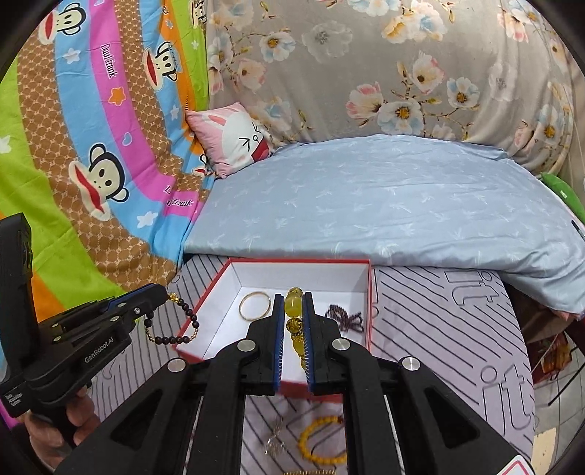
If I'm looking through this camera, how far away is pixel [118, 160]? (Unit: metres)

0.462

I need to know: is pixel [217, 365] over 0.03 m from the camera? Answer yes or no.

yes

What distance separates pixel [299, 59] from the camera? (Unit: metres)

0.750

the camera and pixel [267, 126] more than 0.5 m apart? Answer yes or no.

yes

